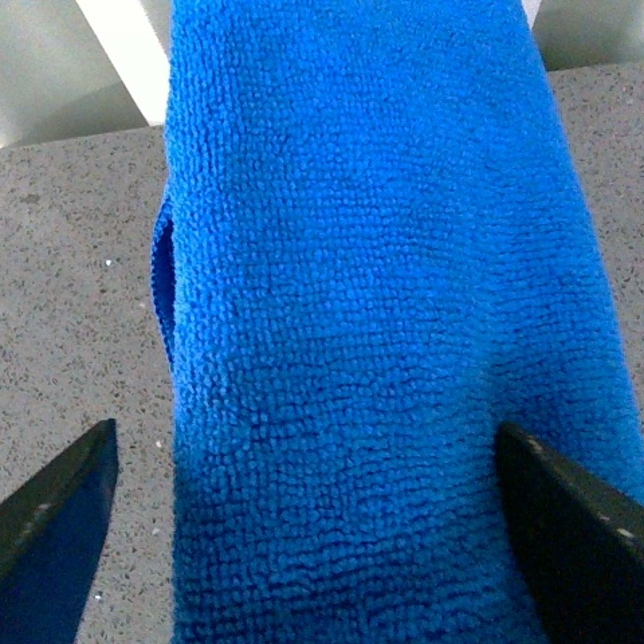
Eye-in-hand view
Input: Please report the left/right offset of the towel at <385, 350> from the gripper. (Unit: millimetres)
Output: 14 right
